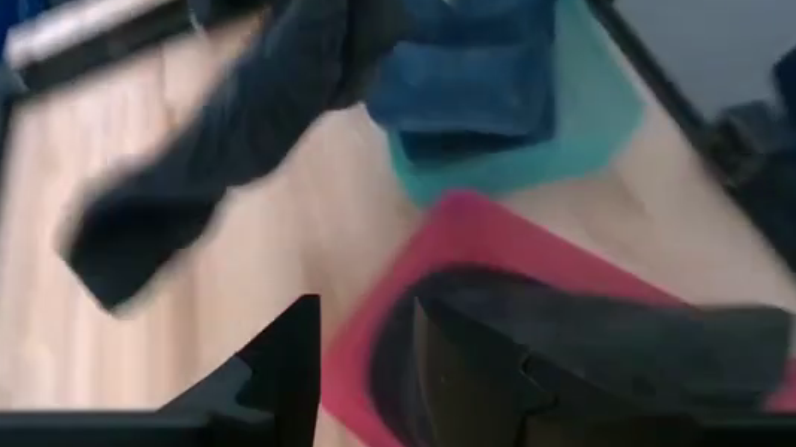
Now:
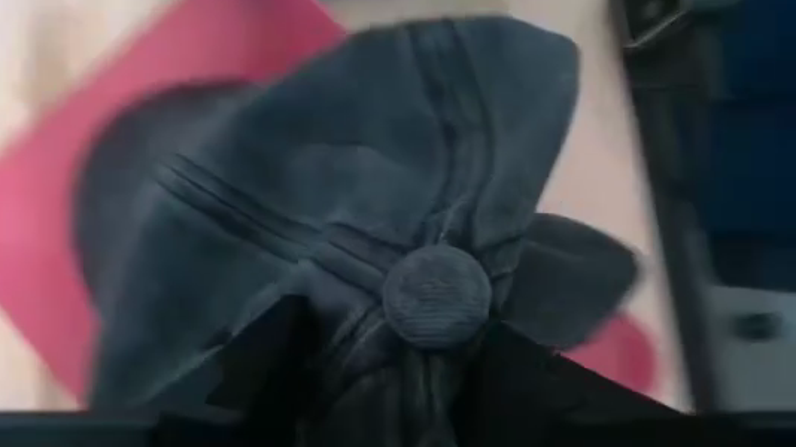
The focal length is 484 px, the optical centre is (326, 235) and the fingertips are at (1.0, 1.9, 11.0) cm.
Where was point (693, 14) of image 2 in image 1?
[769, 158]
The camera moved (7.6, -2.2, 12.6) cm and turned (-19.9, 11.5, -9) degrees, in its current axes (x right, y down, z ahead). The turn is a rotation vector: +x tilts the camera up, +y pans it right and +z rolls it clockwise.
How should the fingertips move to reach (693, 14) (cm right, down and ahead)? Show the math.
In image 1: (769, 158)
Lens distortion: too large to triangulate
Depth by eye ~ 23.3 cm
Right of the camera ~ 18.0 cm
Down from the camera ~ -10.8 cm
From the fingertips = (right, down, depth) - fingertips = (18.0, -10.8, 23.3) - (1.0, 1.9, 11.0) = (17.0, -12.7, 12.3) cm
If I closed now, would that point be between the fingertips? no
